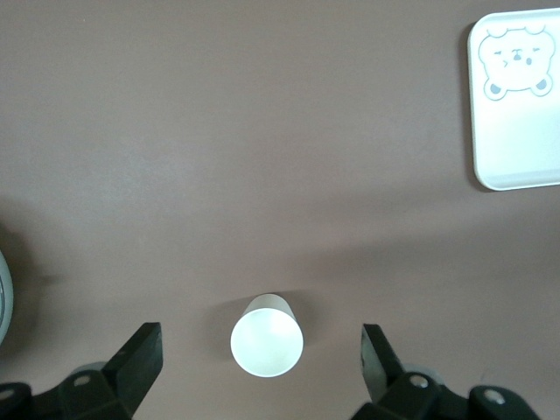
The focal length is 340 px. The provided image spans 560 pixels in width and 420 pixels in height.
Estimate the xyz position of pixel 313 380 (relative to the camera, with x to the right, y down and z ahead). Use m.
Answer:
(0.042, 0.224, 0.455)

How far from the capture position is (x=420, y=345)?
1.505 feet

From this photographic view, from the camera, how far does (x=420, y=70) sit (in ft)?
1.412

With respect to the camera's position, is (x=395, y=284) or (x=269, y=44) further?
(x=395, y=284)

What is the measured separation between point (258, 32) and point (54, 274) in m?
0.396

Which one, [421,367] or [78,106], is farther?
[421,367]

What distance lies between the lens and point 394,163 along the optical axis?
43.8cm

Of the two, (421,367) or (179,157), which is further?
(421,367)

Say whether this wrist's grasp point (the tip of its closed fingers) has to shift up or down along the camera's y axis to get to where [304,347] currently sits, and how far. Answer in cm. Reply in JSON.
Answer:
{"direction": "down", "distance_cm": 11.6}

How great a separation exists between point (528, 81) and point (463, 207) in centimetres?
18.3

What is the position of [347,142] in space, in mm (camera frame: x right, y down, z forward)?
(83, -91, 432)

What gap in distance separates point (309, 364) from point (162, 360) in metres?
0.341

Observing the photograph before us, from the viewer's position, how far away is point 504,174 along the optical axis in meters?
0.443

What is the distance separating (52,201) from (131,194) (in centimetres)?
9.7

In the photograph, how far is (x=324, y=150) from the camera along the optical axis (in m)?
0.432

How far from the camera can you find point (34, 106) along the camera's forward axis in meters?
0.408

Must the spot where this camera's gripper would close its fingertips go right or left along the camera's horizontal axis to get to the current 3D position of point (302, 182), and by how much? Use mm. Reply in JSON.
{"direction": "right", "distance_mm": 35}

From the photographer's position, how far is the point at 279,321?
36.4 cm

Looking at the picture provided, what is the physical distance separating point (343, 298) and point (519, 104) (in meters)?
0.343

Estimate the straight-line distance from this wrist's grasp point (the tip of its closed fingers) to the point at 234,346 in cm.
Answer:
21.8

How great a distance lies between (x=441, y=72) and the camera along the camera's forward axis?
43.2cm

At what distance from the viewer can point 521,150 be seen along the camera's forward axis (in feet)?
1.453

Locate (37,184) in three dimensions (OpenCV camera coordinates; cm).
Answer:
(-30.3, -3.7, 41.5)

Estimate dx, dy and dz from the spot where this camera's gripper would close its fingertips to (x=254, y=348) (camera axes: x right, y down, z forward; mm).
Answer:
(-21, 85, 204)

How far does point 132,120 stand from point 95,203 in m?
0.113
